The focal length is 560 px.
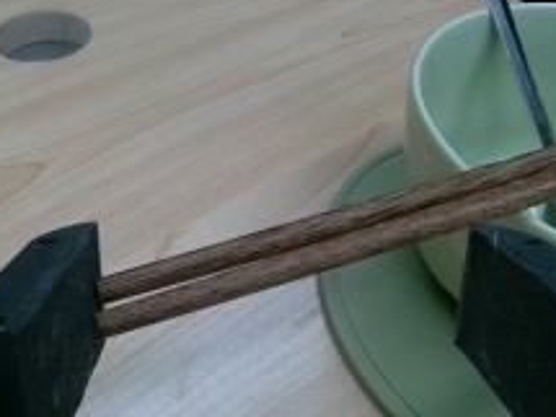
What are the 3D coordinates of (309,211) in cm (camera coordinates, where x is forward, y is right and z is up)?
(21.6, 1.1, -0.1)

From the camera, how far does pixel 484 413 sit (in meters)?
0.162

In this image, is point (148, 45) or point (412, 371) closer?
point (412, 371)

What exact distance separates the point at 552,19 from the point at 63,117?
0.190 meters

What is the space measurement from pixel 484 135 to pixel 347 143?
5.7cm

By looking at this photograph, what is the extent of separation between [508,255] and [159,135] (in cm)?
17.6

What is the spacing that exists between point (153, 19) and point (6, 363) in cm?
26.8

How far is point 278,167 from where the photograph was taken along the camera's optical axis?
0.760 ft

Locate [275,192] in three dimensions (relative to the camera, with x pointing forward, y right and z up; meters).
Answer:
(0.221, -0.001, 0.006)

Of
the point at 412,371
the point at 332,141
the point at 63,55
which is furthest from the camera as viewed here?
the point at 63,55

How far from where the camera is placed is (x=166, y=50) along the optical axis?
282mm

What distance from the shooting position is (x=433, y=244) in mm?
169

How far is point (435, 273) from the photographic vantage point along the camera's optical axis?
0.177m

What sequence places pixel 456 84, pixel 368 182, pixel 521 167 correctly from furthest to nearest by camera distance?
pixel 368 182, pixel 456 84, pixel 521 167

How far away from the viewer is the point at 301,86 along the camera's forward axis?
0.272 m

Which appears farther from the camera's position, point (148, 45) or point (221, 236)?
point (148, 45)

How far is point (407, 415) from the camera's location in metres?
0.159

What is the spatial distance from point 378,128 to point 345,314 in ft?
0.345

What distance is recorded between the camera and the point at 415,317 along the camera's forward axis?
7.16 inches

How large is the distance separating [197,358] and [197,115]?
11.9cm

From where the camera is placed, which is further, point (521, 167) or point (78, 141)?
point (78, 141)

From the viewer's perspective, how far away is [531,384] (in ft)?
0.271

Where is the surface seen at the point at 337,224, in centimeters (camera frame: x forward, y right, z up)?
(10.0, 1.0, -0.3)
